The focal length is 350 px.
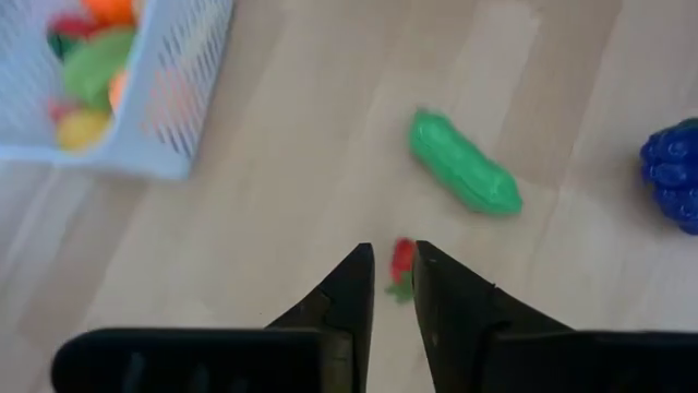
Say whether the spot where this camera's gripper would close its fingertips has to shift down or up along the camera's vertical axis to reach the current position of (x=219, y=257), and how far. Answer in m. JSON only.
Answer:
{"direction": "down", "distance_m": 0.021}

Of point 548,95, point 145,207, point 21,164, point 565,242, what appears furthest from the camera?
point 21,164

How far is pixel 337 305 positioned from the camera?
67mm

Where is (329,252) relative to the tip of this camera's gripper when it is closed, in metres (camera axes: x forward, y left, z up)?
(0.130, 0.025, -0.016)

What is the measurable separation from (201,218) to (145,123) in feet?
0.253

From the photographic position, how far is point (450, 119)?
24.9cm

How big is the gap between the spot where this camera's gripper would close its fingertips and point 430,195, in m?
0.138

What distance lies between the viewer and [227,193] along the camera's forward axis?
25.8cm

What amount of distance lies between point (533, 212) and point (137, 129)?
24.8 cm

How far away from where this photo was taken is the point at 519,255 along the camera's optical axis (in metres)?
0.224

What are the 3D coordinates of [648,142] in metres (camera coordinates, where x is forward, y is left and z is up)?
(0.206, -0.175, 0.034)

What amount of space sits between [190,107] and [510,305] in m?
0.251

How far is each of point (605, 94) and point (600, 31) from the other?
49 millimetres

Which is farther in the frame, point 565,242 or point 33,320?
point 33,320

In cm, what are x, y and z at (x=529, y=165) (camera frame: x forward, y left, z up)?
(23.5, -11.9, 2.3)

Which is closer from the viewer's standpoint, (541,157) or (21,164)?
(541,157)

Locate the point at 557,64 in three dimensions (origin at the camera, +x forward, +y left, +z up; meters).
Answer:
(0.247, -0.145, 0.096)

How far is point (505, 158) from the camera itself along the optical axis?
0.238m

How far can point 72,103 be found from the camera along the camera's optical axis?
0.964ft

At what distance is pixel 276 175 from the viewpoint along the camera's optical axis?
0.842 feet

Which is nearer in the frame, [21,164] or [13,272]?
[13,272]

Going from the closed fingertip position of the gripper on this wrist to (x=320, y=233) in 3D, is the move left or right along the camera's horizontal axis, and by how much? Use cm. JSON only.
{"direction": "left", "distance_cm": 3.2}

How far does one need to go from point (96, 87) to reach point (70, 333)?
17.4 cm

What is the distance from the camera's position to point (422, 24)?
26.8 cm

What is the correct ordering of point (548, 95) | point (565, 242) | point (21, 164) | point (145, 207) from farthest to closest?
point (21, 164) > point (145, 207) > point (548, 95) > point (565, 242)

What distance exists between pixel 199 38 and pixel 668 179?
0.309m

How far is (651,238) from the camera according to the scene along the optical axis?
21.6 cm
